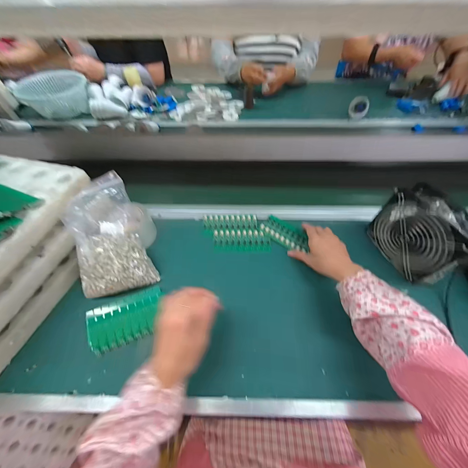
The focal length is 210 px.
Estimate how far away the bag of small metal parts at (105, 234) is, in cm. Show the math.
Edge pixels: (99, 177), (129, 290)
Actual span ≈ 22.7 cm
Span in the image = √((129 - 99)² + (290 - 177)²) = 117 px
Distance from the camera = focal length · actual span / span in the image = 210 · 22.7 / 117 = 40.7 cm
